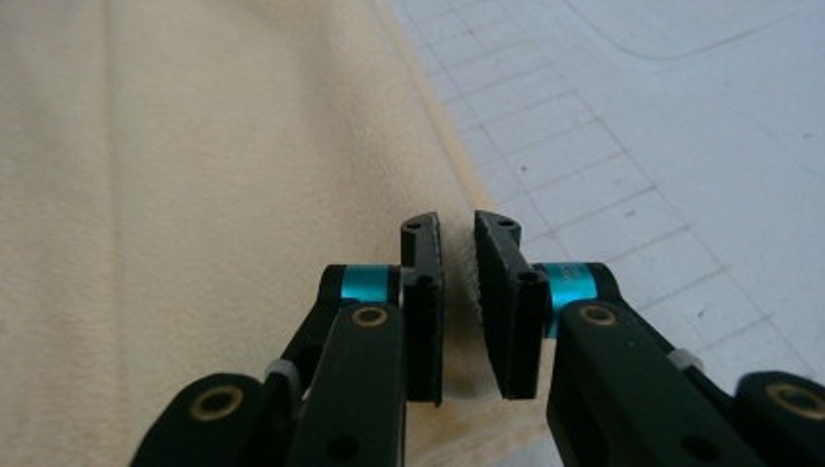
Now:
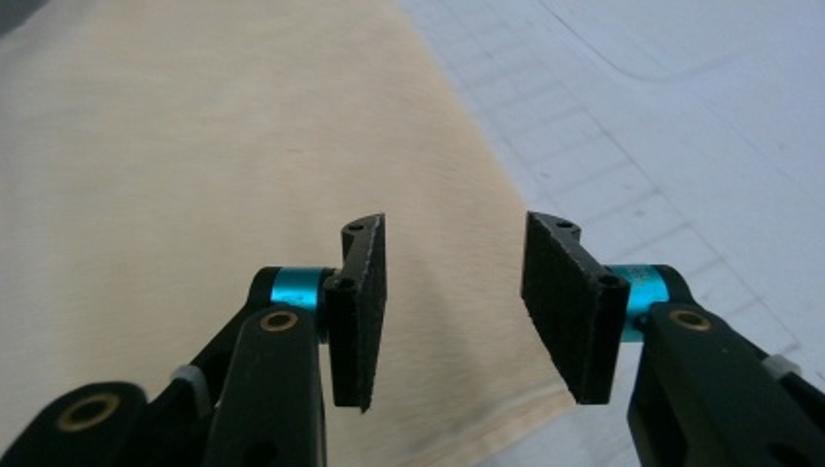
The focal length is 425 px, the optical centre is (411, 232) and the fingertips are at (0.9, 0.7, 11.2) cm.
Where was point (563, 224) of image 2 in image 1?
[504, 222]
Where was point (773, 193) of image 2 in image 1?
[791, 190]
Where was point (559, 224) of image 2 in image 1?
[500, 222]
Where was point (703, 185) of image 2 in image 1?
[708, 181]
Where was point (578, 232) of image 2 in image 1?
[519, 230]
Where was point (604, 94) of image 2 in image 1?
[599, 75]
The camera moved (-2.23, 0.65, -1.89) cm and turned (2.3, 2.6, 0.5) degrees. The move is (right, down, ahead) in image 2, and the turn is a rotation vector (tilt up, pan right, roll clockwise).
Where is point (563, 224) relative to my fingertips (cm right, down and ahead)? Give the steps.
In image 1: (504, 222)
Lens distortion: small
Corrected for the turn = (504, 222) rotated by (-2.3, -2.6, -0.5) degrees = (484, 238)
Shift in x = 484 - 563 = -79 px
Pixels from centre = 484 - 411 = 73 px
Depth = (focal length * move right - pixels from centre * move ahead) / shift = (425 * (-2.23) - 73 * (-1.89)) / (-79) = (-947.75 - (-137.97)) / (-79) = -809.78 / (-79) = 10.3 cm
Right of the camera = (x - centre x) * depth / focal length = (563 - 411) * 10.3 / 425 = 3.7 cm
Down from the camera = (y - centre y) * depth / focal length = (224 - 232) * 10.3 / 425 = -0.2 cm
Offset = (right, down, depth) - fingertips = (3.7, -0.2, 10.3) - (0.9, 0.7, 11.2) = (2.8, -0.9, -0.9) cm
Between the fingers? maybe
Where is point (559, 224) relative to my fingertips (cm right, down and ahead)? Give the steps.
In image 1: (500, 222)
Lens distortion: small
Corrected for the turn = (500, 222) rotated by (-2.3, -2.6, -0.5) degrees = (480, 238)
Shift in x = 480 - 559 = -79 px
Pixels from centre = 480 - 411 = 69 px
Depth = (focal length * move right - pixels from centre * move ahead) / shift = (425 * (-2.23) - 69 * (-1.89)) / (-79) = (-947.75 - (-130.41)) / (-79) = -817.34 / (-79) = 10.3 cm
Right of the camera = (x - centre x) * depth / focal length = (559 - 411) * 10.3 / 425 = 3.6 cm
Down from the camera = (y - centre y) * depth / focal length = (224 - 232) * 10.3 / 425 = -0.2 cm
Offset = (right, down, depth) - fingertips = (3.6, -0.2, 10.3) - (0.9, 0.7, 11.2) = (2.7, -0.9, -0.9) cm
Between the fingers? maybe
